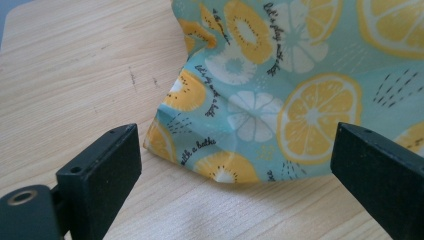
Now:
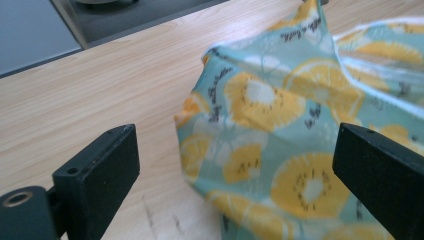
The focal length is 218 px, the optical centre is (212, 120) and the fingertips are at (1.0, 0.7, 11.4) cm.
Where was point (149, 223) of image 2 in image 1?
[132, 82]
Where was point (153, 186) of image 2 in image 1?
[138, 60]
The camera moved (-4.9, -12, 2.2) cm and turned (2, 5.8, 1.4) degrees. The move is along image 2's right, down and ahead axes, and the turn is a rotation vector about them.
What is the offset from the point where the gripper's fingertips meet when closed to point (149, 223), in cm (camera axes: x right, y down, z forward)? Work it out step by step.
Match in image 1: (132, 82)
Lens distortion: small
With the camera's turn undone = (132, 82) rotated by (-2, -5.8, -1.4) degrees = (106, 91)
Parallax in y = 91 − 223 = -132 px
Pixels from centre = 91 − 120 = -29 px
Depth = (focal length × move down − pixels from centre × move ahead) / parallax = (218 × (-12) − (-29) × 2.2) / (-132) = (-2616 − (-63.8)) / (-132) = -2552.2 / (-132) = 19.3 cm
Right of the camera = (x − centre x) × depth / focal length = (149 − 212) × 19.3 / 218 = -5.6 cm
Down from the camera = (y − centre y) × depth / focal length = (223 − 120) × 19.3 / 218 = 9.1 cm
From the fingertips = (right, down, depth) − fingertips = (-5.6, 9.1, 19.3) − (1.0, 0.7, 11.4) = (-6.6, 8.4, 7.9) cm
Would closing now pinch that exact spot? no
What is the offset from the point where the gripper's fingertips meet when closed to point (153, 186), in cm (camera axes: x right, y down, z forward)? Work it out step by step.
Match in image 1: (138, 60)
Lens distortion: small
With the camera's turn undone = (138, 60) rotated by (-2, -5.8, -1.4) degrees = (112, 68)
Parallax in y = 68 − 186 = -118 px
Pixels from centre = 68 − 120 = -52 px
Depth = (focal length × move down − pixels from centre × move ahead) / parallax = (218 × (-12) − (-52) × 2.2) / (-118) = (-2616 − (-114.4)) / (-118) = -2501.6 / (-118) = 21.2 cm
Right of the camera = (x − centre x) × depth / focal length = (153 − 212) × 21.2 / 218 = -5.7 cm
Down from the camera = (y − centre y) × depth / focal length = (186 − 120) × 21.2 / 218 = 6.4 cm
From the fingertips = (right, down, depth) − fingertips = (-5.7, 6.4, 21.2) − (1.0, 0.7, 11.4) = (-6.7, 5.7, 9.8) cm
Would closing now pinch that exact spot? no
